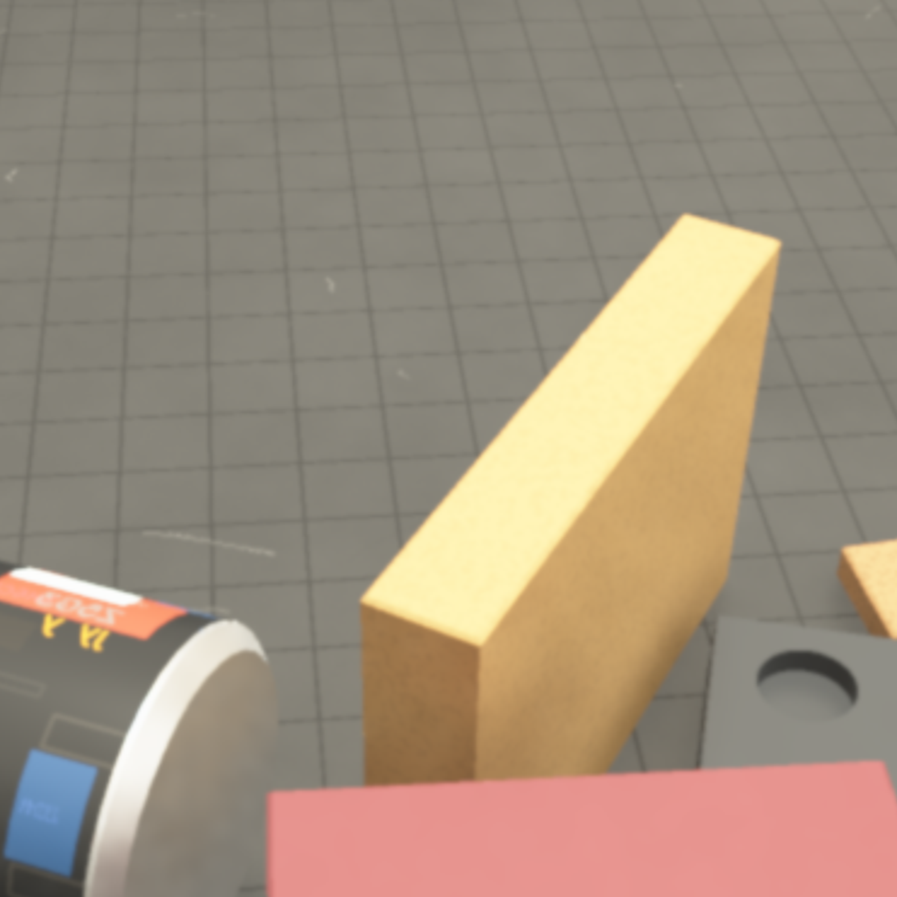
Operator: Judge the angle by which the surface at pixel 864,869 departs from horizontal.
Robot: 0 deg.
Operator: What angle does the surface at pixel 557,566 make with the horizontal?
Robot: 89 deg.
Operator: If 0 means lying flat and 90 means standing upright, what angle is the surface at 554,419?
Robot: 0 deg.
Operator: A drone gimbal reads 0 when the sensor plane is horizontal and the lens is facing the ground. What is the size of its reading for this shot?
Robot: 52 deg.
